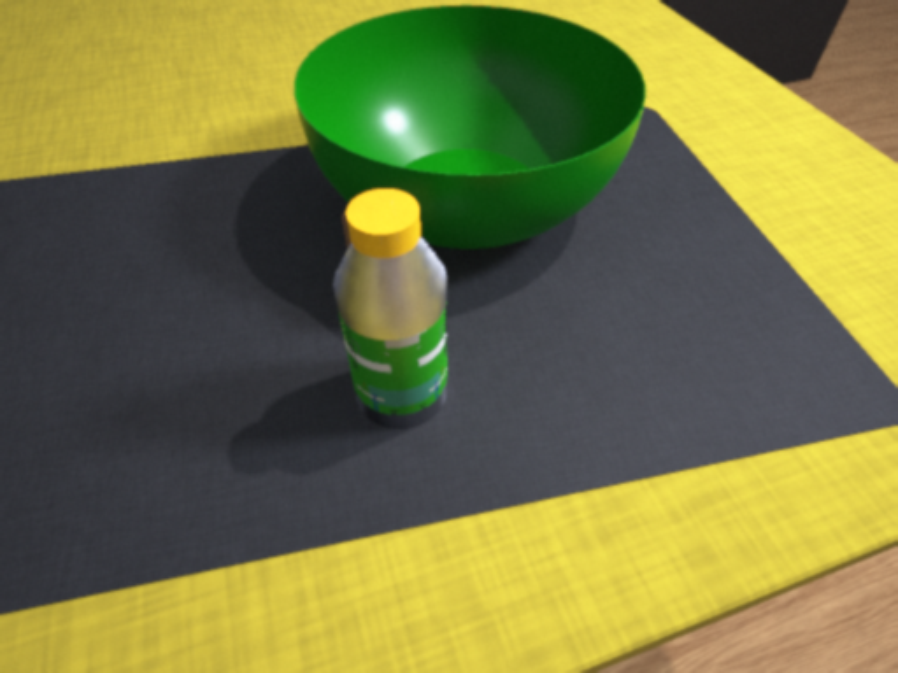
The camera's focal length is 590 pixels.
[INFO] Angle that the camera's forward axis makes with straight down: 40 deg
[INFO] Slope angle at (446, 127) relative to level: 40 deg
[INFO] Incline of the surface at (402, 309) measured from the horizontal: 64 deg
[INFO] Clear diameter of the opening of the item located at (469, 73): 23 centimeters
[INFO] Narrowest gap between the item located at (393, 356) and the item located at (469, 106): 5 centimeters
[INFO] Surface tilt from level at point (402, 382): 90 deg
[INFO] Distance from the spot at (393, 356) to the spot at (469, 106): 31 centimeters
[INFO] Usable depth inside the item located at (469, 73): 10 centimeters
